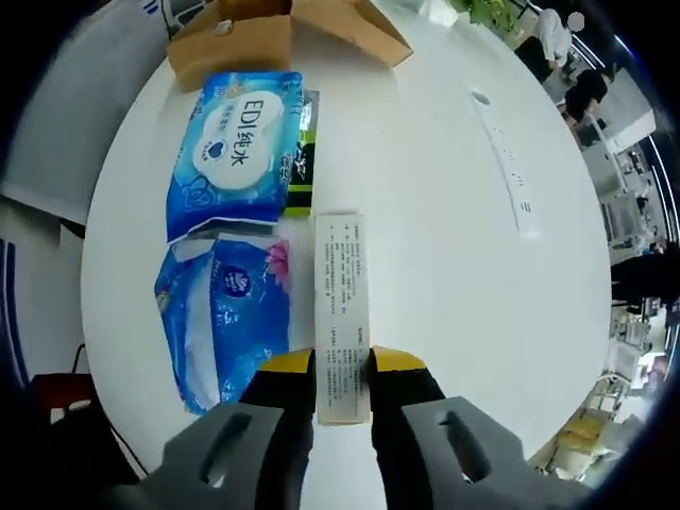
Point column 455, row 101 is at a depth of 25 centimeters.
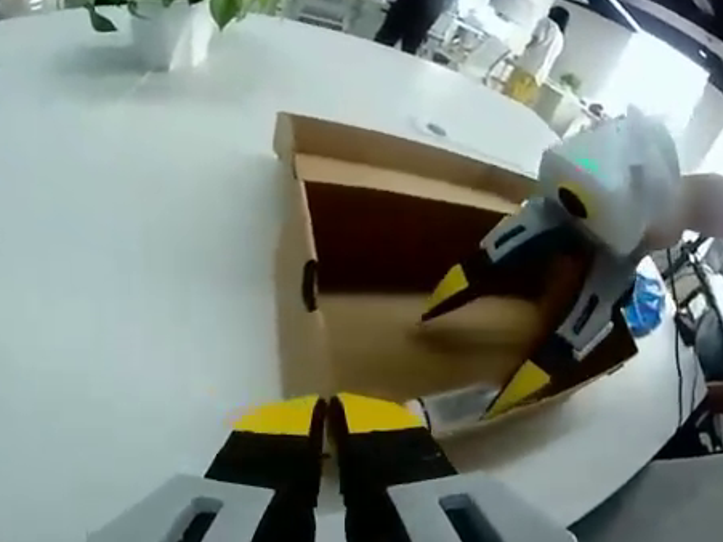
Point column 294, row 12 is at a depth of 229 centimeters.
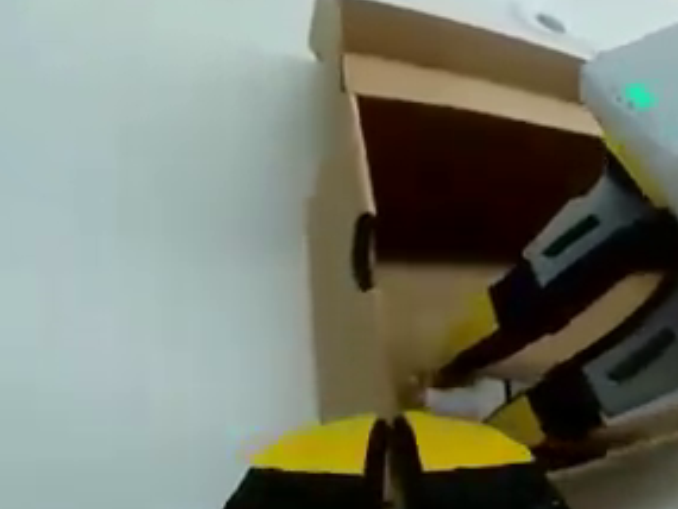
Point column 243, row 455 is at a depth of 20 centimeters.
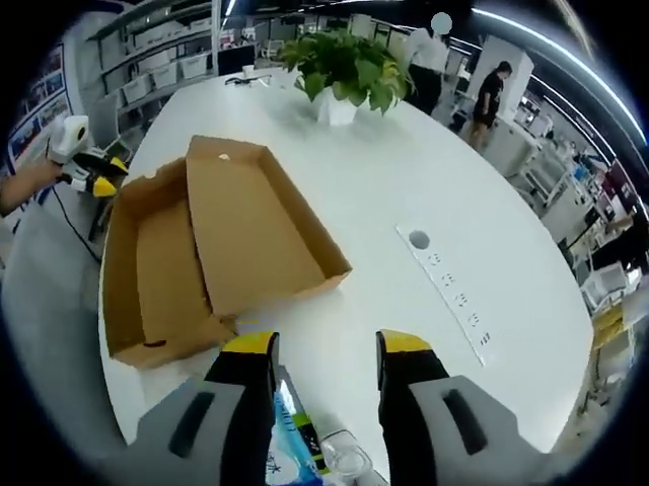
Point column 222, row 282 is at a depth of 19 centimeters.
